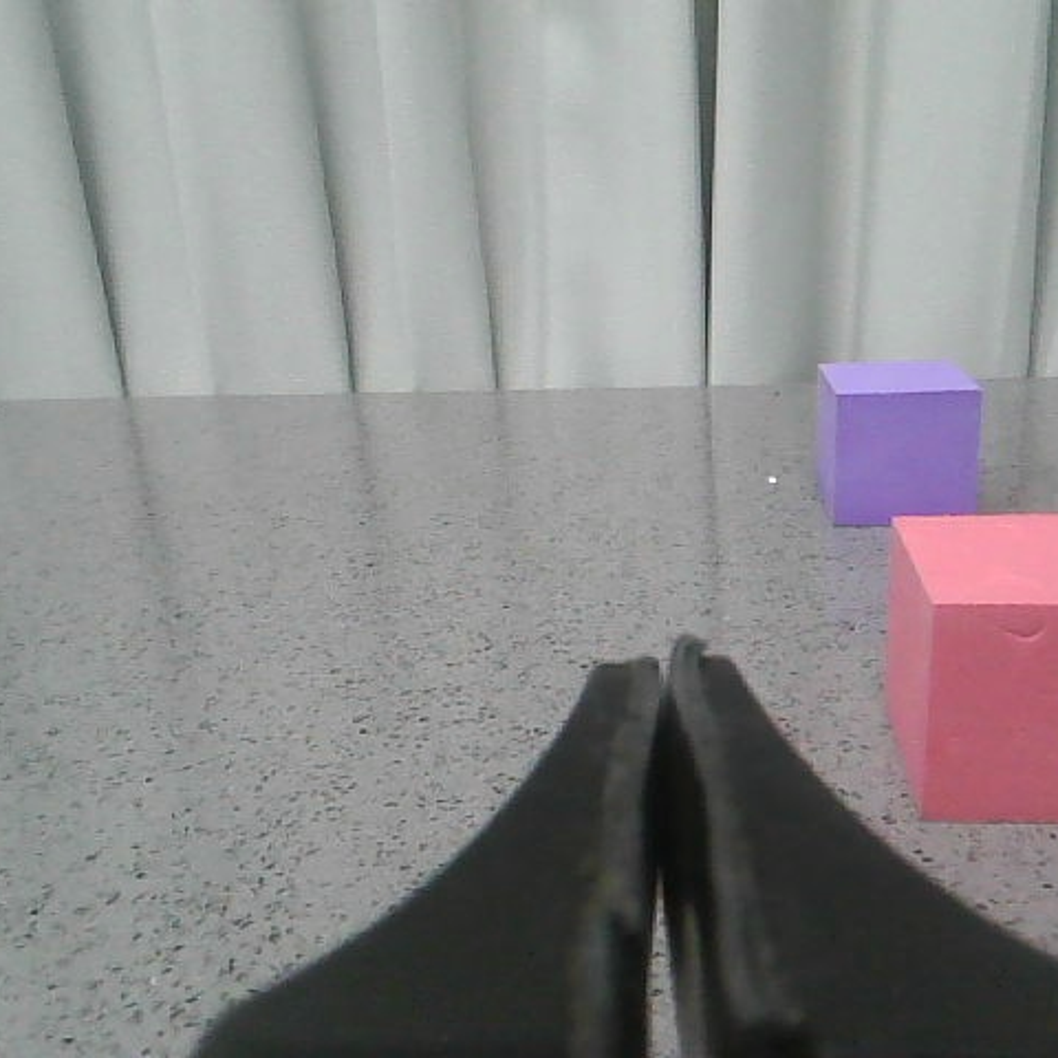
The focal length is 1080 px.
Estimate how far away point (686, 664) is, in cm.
12.1
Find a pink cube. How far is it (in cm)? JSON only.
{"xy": [1039, 629], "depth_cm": 25.7}
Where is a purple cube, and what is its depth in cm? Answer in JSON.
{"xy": [895, 424], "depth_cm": 45.2}
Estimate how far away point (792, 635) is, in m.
0.376
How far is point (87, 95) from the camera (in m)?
0.649
